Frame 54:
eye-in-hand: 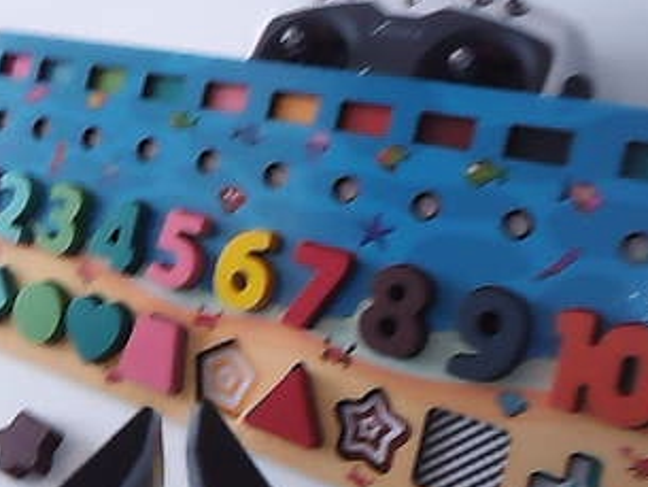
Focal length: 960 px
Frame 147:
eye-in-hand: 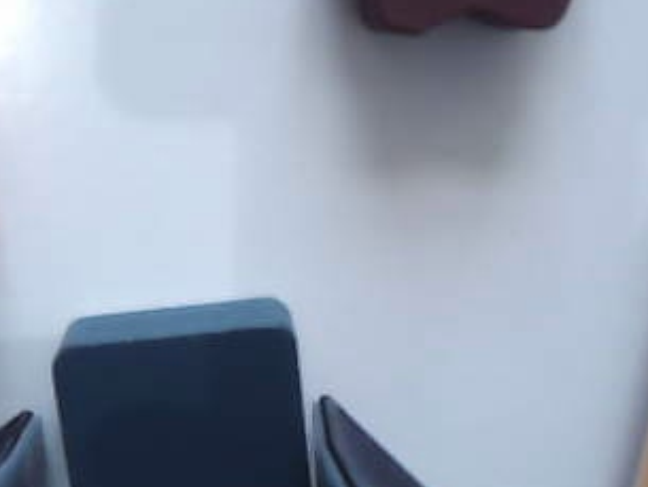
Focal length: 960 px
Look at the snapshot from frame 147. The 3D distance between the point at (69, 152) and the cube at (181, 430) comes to 4 cm.
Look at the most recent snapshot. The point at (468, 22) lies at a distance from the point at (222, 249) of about 4 cm.
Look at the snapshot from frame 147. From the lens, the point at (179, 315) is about 12 cm away.
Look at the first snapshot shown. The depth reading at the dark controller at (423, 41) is 45 cm.
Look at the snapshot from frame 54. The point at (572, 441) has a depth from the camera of 36 cm.
